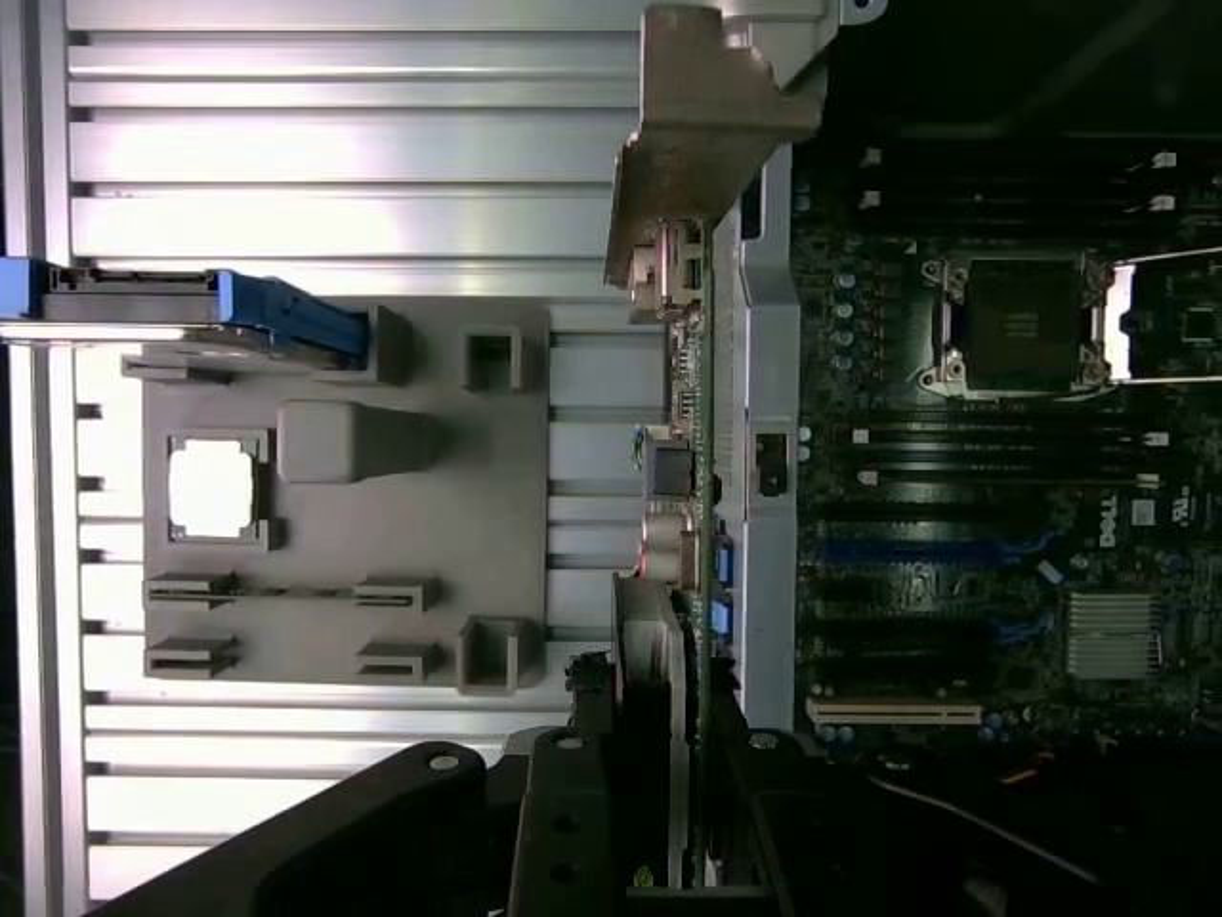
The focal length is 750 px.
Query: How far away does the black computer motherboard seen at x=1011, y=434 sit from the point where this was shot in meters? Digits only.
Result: 0.382
